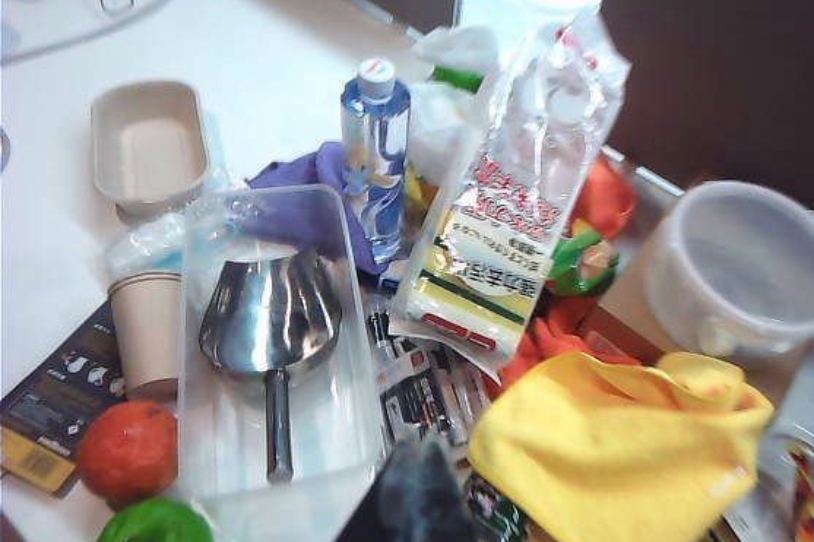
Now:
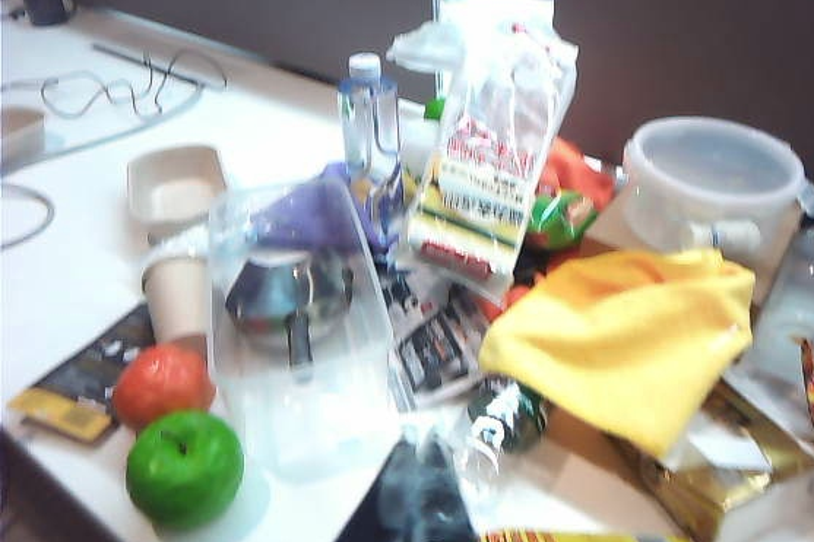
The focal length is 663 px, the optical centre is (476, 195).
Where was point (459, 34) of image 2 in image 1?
[493, 39]
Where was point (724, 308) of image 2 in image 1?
[732, 448]
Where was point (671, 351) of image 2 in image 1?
[672, 486]
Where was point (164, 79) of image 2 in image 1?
out of view
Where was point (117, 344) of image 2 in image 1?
[81, 360]
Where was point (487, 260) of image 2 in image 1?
[491, 337]
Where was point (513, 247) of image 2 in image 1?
[521, 321]
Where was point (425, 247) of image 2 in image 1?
[425, 318]
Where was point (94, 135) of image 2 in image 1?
[54, 33]
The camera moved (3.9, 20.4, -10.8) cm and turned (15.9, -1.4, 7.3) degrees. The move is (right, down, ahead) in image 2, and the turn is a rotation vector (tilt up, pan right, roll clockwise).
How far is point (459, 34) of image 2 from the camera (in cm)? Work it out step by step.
Match in image 1: (493, 39)
Lens distortion: small
With the camera's turn undone = (493, 39) rotated by (-15.9, 1.4, -7.3) degrees = (501, 223)
Parallax in y = 223 - 34 = 189 px
Pixels from centre = 223 - 195 = 28 px
Depth = (focal length · move down - pixels from centre · move ahead) / parallax = (663 · 20.4 - 28 · (-10.8)) / 189 = (13525.2 - (-302.4)) / 189 = 13827.6 / 189 = 73.2 cm
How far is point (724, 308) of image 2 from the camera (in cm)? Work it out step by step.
Match in image 1: (732, 448)
Lens distortion: small
With the camera's turn undone = (732, 448) rotated by (-15.9, 1.4, -7.3) degrees = (842, 650)
Parallax in y = 650 - 308 = 342 px
Pixels from centre = 650 - 195 = 455 px
Depth = (focal length · move down - pixels from centre · move ahead) / parallax = (663 · 20.4 - 455 · (-10.8)) / 342 = (13525.2 - (-4914)) / 342 = 18439.2 / 342 = 53.9 cm
